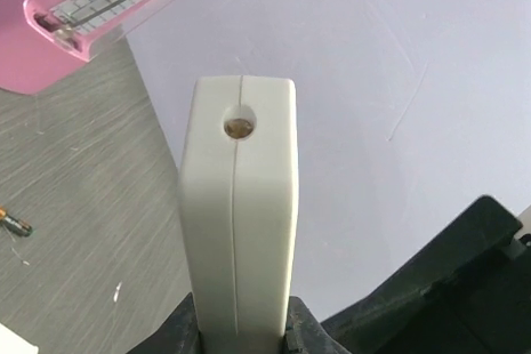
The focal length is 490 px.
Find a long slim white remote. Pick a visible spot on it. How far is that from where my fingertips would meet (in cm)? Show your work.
Where the fingertips would meet: pixel (238, 301), depth ≈ 14.9 cm
Long slim white remote: pixel (239, 228), depth ≈ 8.4 cm
Forward = object depth - fingertip depth = 8.4 - 14.9 = -6.5 cm
Right of the fingertips ≈ 0.2 cm
Down from the fingertips ≈ -2.0 cm
Straight-line distance = √(forward² + right² + down²) = √((-6.5)² + 0.2² + (-2.0)²) = 6.8 cm
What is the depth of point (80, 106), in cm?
51.1
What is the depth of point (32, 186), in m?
0.408
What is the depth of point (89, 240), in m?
0.470
